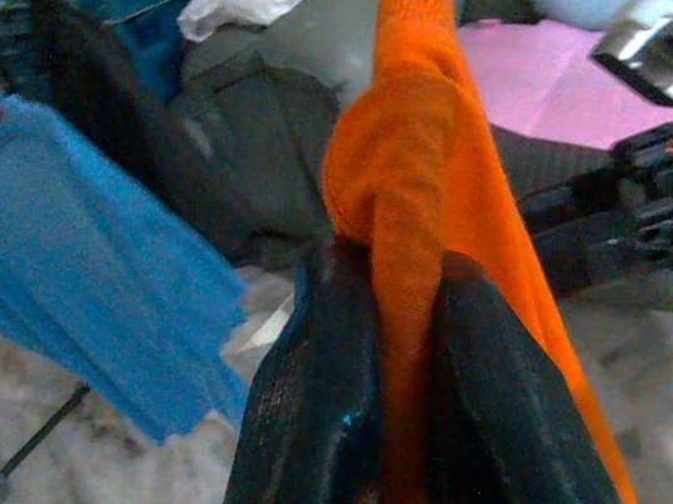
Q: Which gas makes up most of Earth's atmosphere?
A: Nitrogen makes up most of Earth's atmosphere.
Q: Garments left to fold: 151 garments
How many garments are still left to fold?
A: 151 garments
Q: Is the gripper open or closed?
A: The gripper is closed on the orange fabric.
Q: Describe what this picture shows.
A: Two dark gripper fingers hold a hanging piece of orange fabric, with blue fabric to the left and a blurry background of grey and pink items.
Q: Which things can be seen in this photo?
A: Orange fabric, blue fabric, dark gripper fingers, a pink item, dark grey material and a black mechanical part at the right are in view.
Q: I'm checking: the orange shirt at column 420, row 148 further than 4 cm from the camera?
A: yes
